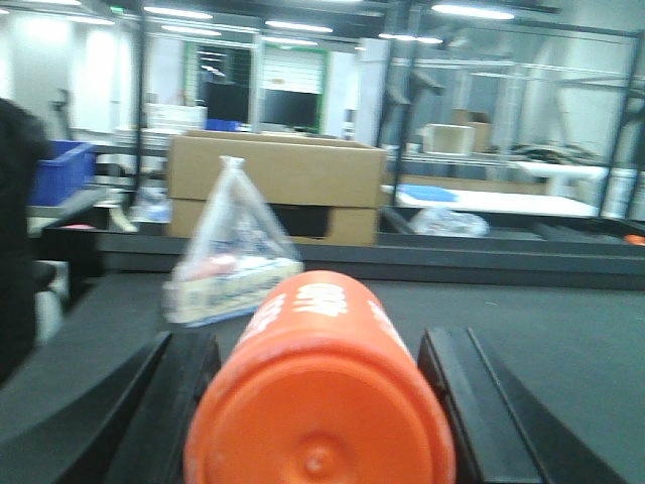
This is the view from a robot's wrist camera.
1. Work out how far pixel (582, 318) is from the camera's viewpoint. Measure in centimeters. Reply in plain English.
Seen from the camera, pixel (582, 318) lies at a depth of 101.7cm.
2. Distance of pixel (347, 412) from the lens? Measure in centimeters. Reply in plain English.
In this image, the depth of pixel (347, 412) is roughly 8.2cm.
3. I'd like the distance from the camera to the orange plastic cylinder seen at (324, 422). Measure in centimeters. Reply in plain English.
The orange plastic cylinder seen at (324, 422) has a depth from the camera of 8.2cm.
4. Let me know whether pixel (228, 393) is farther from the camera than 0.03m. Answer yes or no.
Yes
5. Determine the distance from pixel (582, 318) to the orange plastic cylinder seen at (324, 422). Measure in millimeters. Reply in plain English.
The orange plastic cylinder seen at (324, 422) lies at a distance from pixel (582, 318) of about 1096mm.
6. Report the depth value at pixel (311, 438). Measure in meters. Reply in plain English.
The distance between the lens and pixel (311, 438) is 0.082m.
